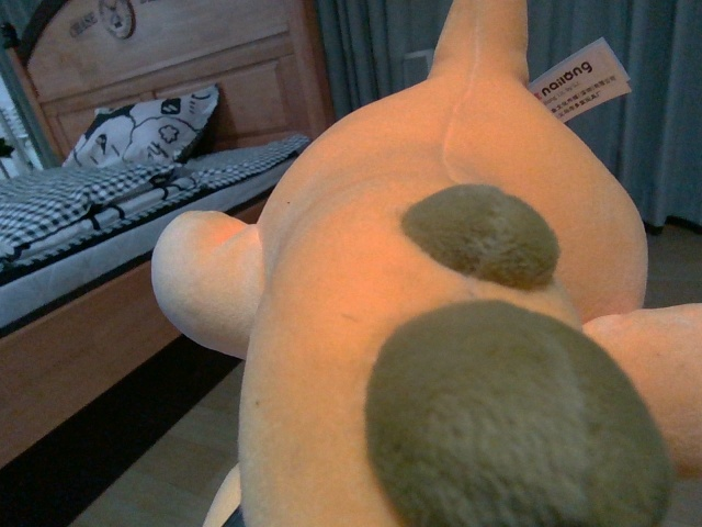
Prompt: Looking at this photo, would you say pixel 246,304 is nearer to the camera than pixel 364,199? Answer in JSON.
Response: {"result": false}

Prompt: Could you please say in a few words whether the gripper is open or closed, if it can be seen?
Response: No gripper is visible.

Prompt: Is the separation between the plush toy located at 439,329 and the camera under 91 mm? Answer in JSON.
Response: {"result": true}

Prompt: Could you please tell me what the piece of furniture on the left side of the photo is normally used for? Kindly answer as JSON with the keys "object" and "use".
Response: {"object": "bed", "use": "sleeping and resting"}

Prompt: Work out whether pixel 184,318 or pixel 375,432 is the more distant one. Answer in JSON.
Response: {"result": "pixel 184,318"}

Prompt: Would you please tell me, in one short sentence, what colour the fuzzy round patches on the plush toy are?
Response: The fuzzy round patches are olive green-brown.

